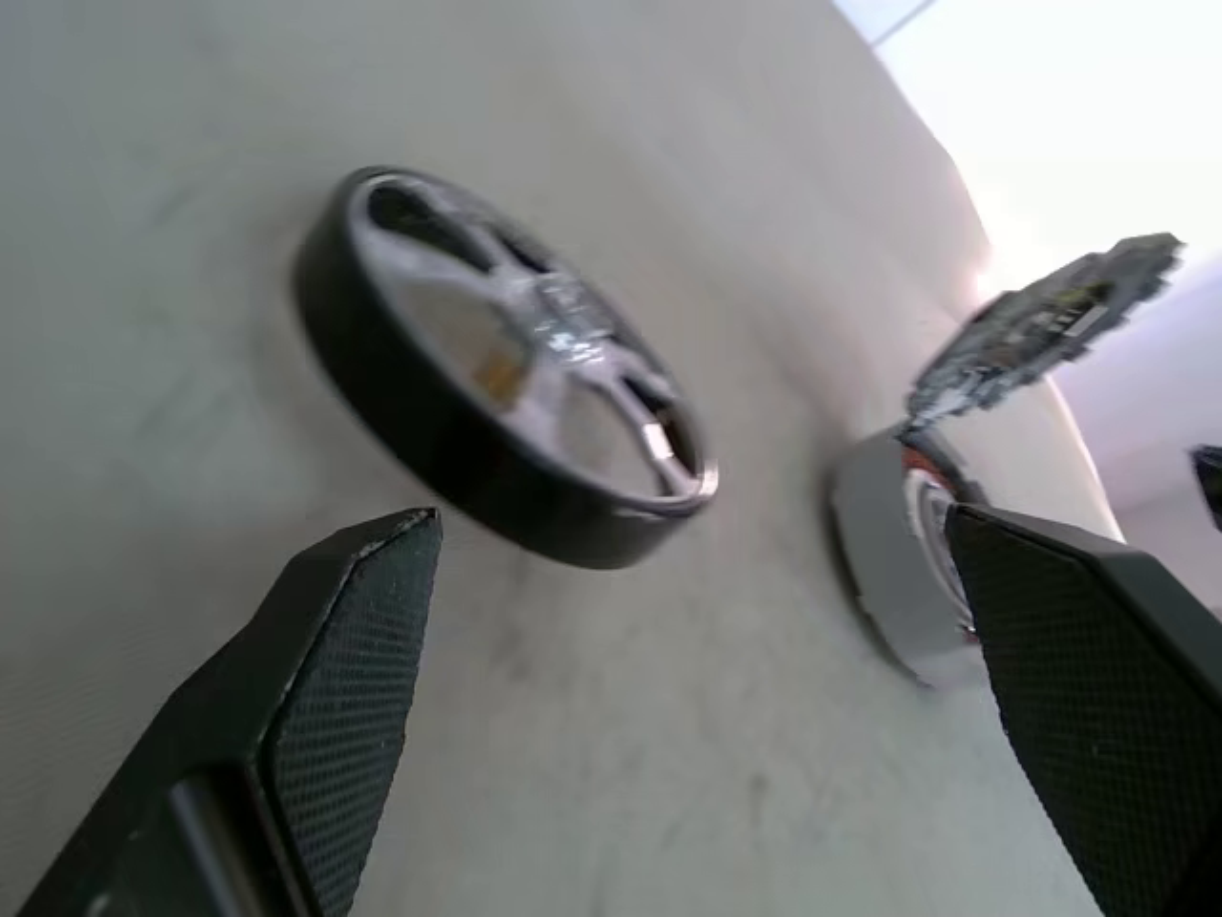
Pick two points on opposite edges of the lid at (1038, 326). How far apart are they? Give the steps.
Actual span: about 9.6 cm
Edges: (907, 401), (1181, 245)
Apparent span = sqrt((1181 - 907)^2 + (401 - 245)^2) = 315 px
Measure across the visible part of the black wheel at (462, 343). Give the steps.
Actual span: about 8.2 cm
Edges: (322, 216), (672, 532)
Apparent span = sqrt((672 - 322)^2 + (532 - 216)^2) = 472 px
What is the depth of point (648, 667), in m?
0.167
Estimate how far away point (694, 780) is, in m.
0.163
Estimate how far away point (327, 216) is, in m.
0.120
